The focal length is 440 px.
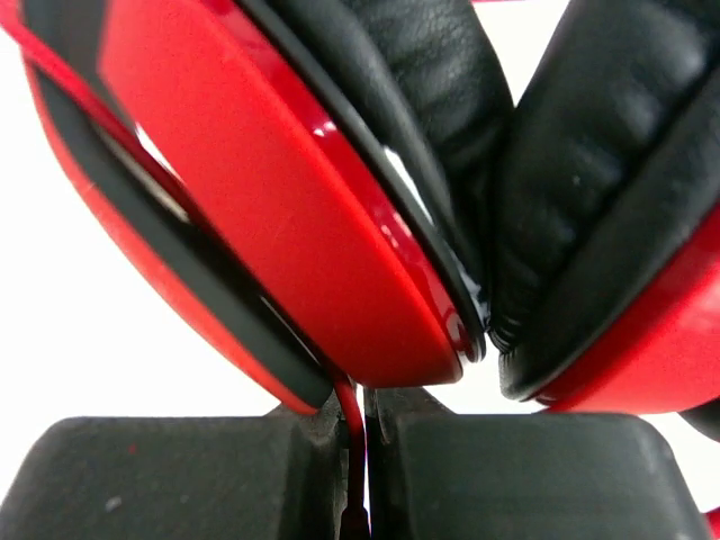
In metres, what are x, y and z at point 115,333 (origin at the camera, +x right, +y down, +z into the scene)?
(-0.178, 0.043, 0.312)

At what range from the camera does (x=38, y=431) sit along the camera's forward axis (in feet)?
0.872

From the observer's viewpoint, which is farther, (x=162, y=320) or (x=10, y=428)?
(x=162, y=320)

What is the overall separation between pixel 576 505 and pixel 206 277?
0.200ft

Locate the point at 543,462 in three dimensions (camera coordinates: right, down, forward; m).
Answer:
(0.013, 0.014, 0.032)

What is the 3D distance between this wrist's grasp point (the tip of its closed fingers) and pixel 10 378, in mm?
255

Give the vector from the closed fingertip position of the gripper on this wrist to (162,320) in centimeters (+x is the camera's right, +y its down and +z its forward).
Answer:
(-15.1, 1.2, 18.3)

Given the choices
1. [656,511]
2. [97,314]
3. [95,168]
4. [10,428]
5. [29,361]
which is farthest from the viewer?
[97,314]

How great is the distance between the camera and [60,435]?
3.4cm

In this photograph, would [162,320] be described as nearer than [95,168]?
No

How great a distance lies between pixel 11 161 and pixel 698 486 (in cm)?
75.2

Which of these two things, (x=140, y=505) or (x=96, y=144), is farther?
(x=96, y=144)

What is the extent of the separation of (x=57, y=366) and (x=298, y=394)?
28.2cm

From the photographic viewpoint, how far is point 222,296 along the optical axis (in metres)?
0.074

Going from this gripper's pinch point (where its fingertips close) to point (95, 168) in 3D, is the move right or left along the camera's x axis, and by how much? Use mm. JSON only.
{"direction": "left", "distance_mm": 40}

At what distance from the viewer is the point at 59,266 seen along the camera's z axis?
1.045ft

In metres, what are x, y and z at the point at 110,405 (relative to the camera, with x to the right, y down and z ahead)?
(-0.168, 0.087, 0.289)

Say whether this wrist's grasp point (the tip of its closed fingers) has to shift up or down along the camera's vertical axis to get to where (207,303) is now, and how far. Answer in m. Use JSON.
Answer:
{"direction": "up", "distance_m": 0.018}

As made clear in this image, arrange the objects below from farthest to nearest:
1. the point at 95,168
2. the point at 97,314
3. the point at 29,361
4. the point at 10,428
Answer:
the point at 97,314 > the point at 29,361 > the point at 10,428 > the point at 95,168

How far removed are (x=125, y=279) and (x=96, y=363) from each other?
2.68 inches

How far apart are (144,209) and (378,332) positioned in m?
0.043

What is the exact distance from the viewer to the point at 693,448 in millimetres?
533

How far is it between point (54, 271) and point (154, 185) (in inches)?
12.22

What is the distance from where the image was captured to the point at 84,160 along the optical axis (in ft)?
0.226

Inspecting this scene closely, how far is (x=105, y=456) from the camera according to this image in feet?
0.105

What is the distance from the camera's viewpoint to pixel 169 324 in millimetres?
332

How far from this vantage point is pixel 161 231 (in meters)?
0.070
